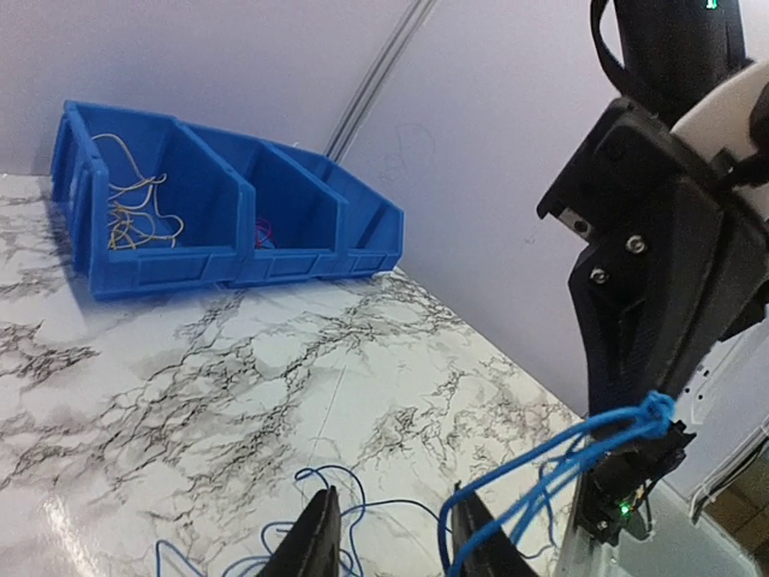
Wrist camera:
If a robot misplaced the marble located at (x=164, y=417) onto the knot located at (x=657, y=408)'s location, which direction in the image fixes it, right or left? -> left
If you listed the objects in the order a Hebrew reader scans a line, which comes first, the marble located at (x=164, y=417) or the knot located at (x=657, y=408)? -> the knot
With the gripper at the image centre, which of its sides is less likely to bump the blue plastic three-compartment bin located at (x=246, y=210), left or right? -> right
